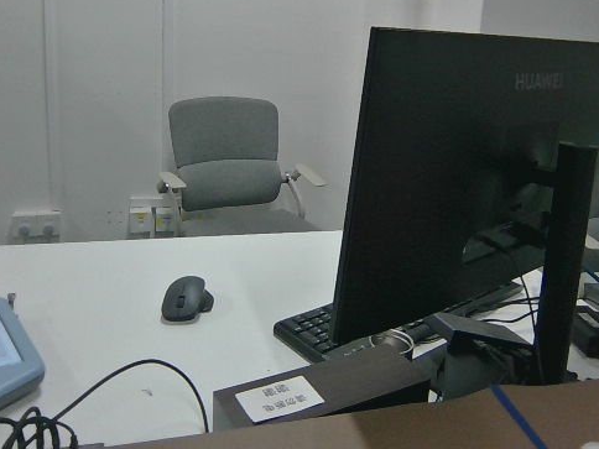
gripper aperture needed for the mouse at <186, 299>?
7.1 cm

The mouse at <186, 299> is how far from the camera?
86.1 cm

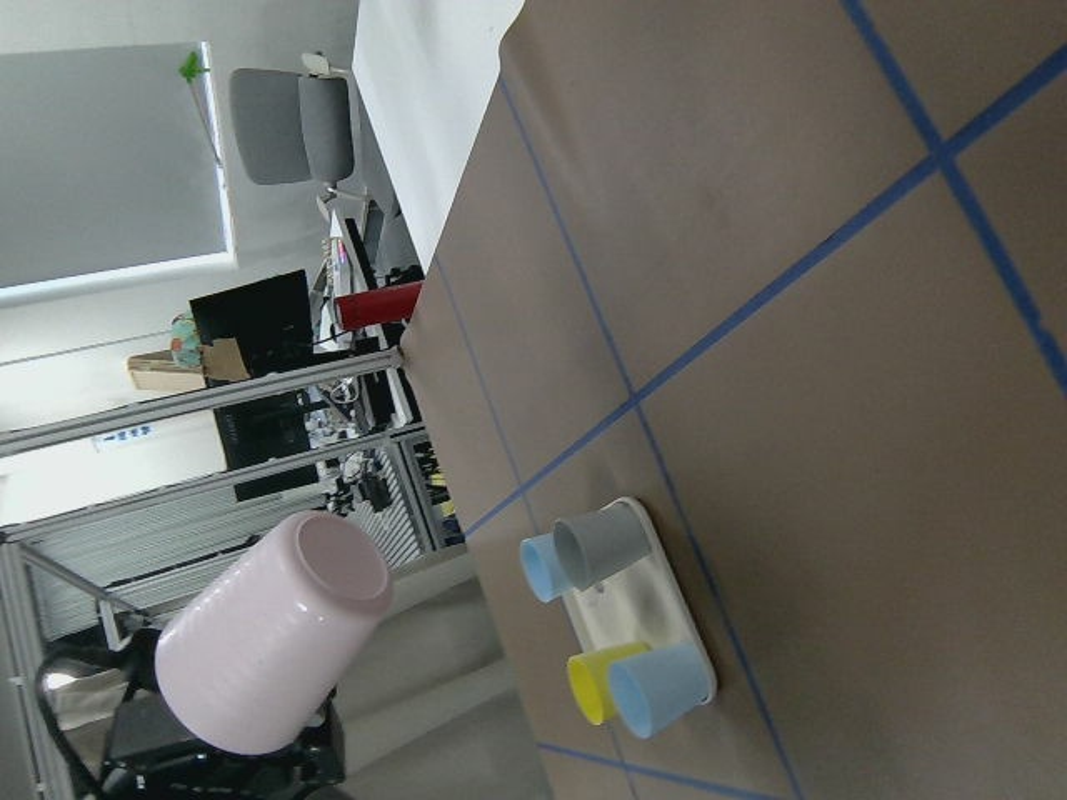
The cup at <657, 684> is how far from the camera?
73.3 cm

